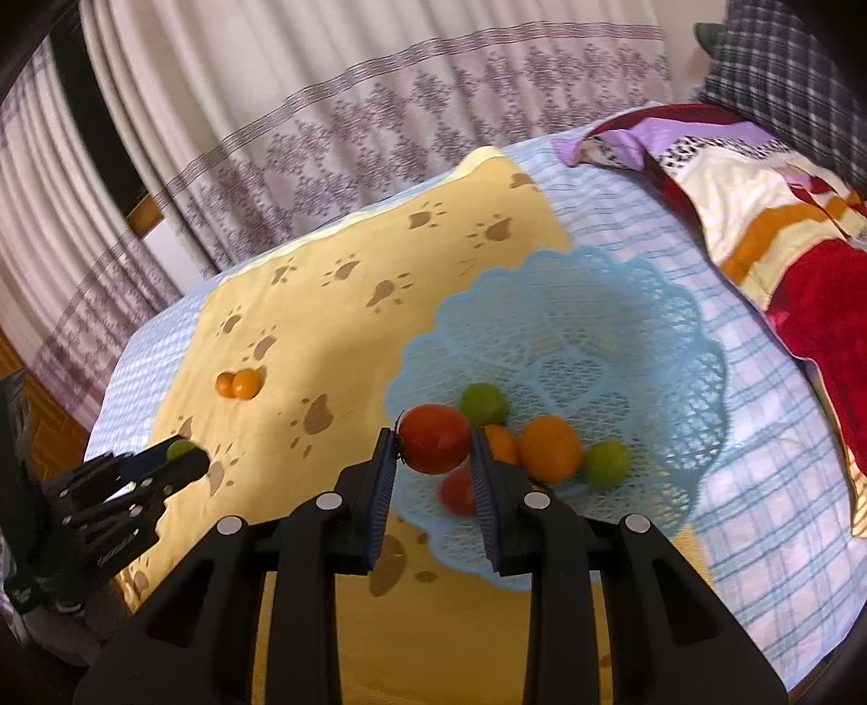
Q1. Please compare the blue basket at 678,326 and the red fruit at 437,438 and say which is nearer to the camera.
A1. red fruit

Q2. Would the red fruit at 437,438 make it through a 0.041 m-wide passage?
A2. Yes

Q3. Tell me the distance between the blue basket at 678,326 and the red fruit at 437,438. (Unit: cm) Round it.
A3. 16

